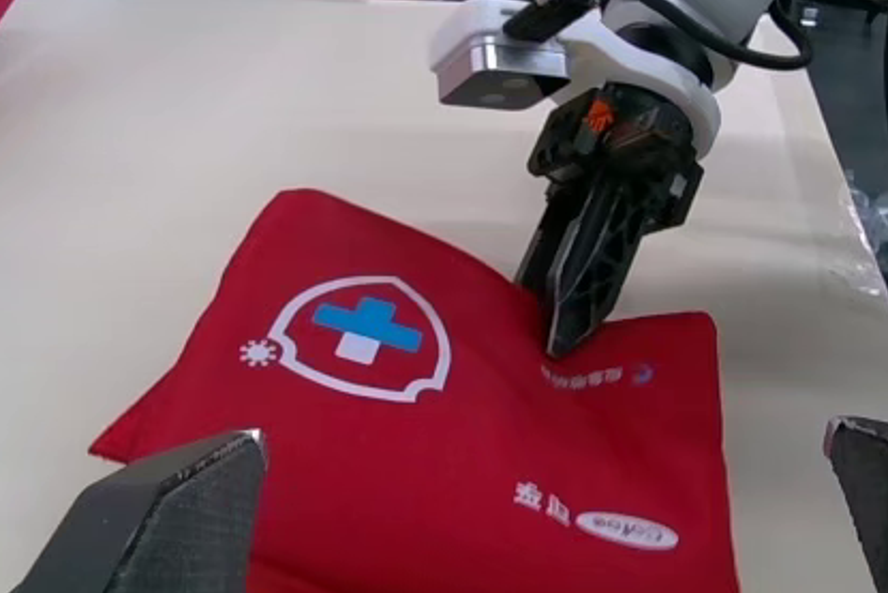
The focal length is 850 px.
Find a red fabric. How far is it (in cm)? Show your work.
Pixel: (405, 525)
Edges: (162, 380), (733, 563)
Size in the image = √((733 − 162)² + (563 − 380)²) = 600 px
Actual size ≈ 16.9 cm
Depth = focal length × actual size / size in the image = 850 × 16.9 / 600 = 23.9 cm
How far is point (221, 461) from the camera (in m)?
0.088
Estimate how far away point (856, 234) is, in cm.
42.9
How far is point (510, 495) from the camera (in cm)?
23.2
